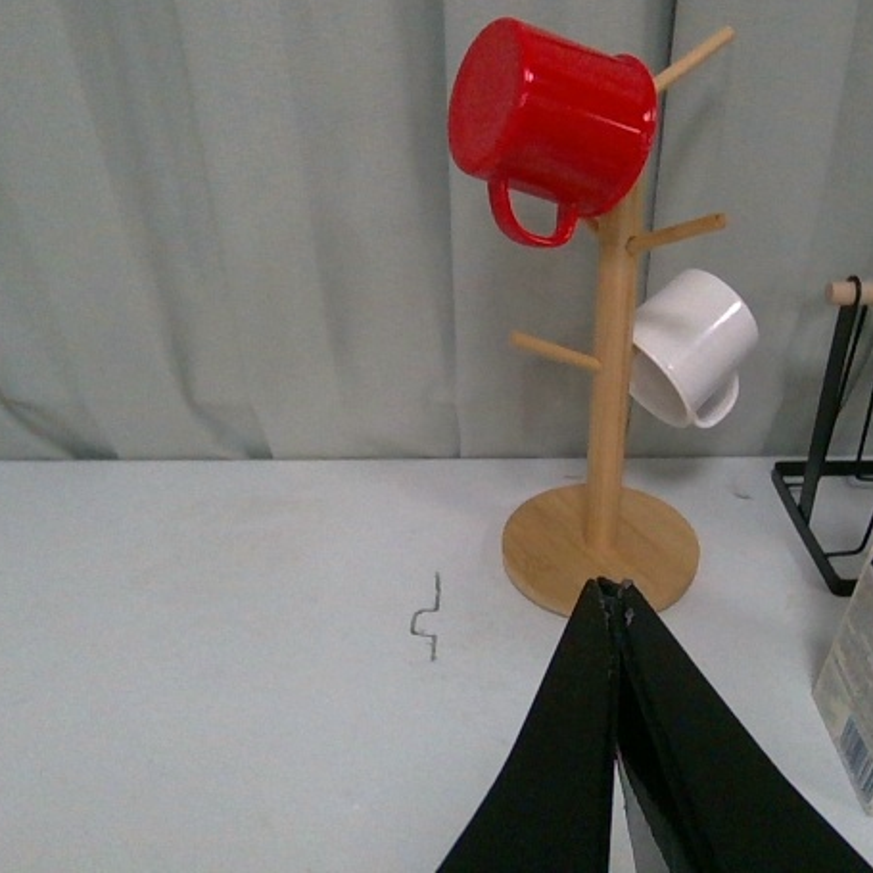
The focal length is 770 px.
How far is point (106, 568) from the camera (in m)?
0.488
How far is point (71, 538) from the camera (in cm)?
51.5
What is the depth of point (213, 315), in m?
0.508
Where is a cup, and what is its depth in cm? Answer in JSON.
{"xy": [553, 116], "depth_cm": 30.6}
